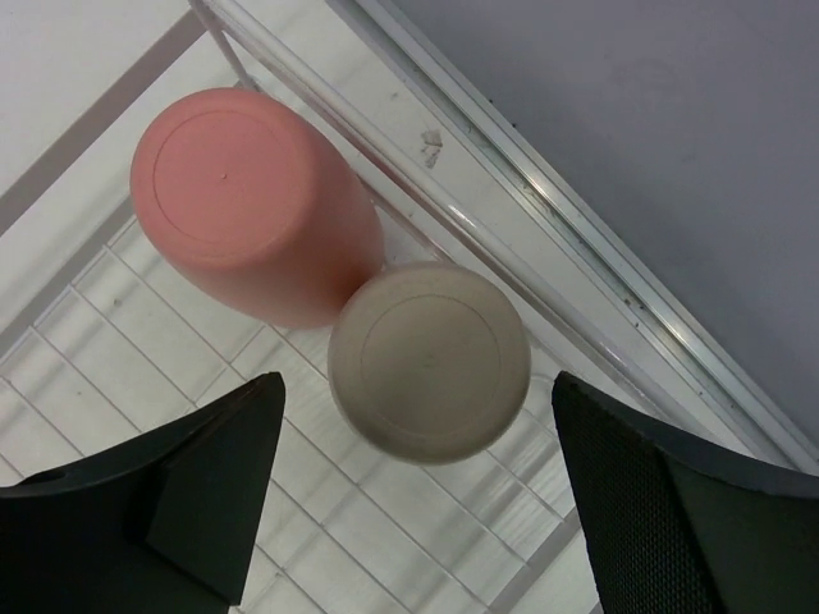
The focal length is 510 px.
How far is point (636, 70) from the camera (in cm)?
21.9
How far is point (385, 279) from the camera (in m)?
0.14
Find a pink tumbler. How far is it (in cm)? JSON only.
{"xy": [248, 201], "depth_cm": 13.7}
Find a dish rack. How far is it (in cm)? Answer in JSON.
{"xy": [118, 348], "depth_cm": 28.4}
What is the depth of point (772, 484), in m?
0.07
